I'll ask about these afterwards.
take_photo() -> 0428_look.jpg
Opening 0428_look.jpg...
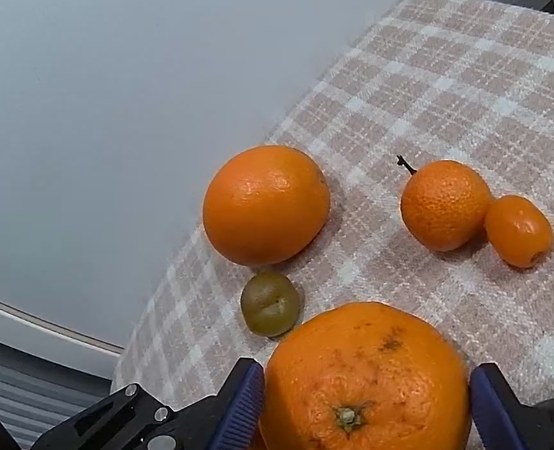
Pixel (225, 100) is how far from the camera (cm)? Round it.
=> around 30 cm
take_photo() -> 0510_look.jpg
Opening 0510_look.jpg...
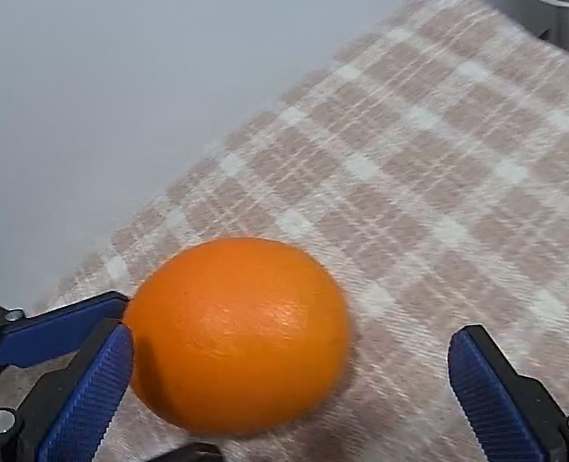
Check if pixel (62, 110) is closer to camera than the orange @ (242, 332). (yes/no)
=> no
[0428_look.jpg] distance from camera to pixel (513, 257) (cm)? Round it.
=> around 12 cm
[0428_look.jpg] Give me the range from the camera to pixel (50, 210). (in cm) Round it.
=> around 29 cm
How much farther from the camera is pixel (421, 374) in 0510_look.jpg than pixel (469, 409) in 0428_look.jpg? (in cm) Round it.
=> 5 cm
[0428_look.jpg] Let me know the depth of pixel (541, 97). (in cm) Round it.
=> around 15 cm
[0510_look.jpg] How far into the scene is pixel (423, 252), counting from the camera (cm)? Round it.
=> around 17 cm
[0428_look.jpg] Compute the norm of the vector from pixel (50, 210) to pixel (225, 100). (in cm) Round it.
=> around 17 cm
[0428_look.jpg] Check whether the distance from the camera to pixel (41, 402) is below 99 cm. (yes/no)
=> yes
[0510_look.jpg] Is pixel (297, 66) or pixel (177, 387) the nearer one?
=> pixel (177, 387)
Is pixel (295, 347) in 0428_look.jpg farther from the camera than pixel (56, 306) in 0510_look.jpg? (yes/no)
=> no
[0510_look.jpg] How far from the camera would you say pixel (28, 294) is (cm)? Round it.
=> around 22 cm
